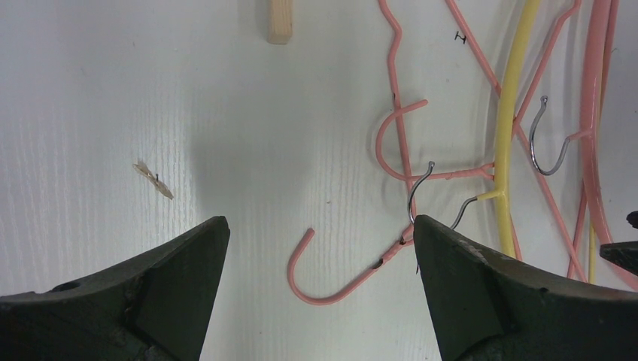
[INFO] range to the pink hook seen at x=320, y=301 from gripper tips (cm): 12.2
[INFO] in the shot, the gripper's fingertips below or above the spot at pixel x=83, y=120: below
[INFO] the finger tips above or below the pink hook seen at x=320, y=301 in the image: above
